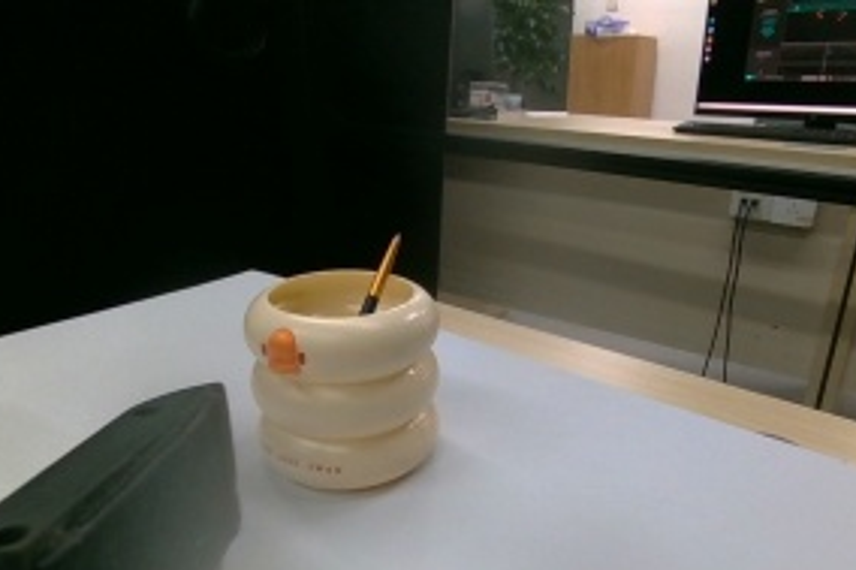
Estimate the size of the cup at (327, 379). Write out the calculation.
Physical span ≈ 9.8 cm
Edges: (250, 383), (437, 374)
Apparent span = √((437 − 250)² + (383 − 374)²) = 187 px
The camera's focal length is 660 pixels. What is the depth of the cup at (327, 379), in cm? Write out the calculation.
Distance = focal length × physical span ÷ apparent span = 660 × 9.8 ÷ 187 = 34.6 cm
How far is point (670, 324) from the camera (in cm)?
159.5
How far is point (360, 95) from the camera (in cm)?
143.5
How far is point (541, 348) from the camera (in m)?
0.593
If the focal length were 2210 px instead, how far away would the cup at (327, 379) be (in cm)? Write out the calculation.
Distance = focal length × physical span ÷ apparent span = 2210 × 9.8 ÷ 187 = 115.8 cm
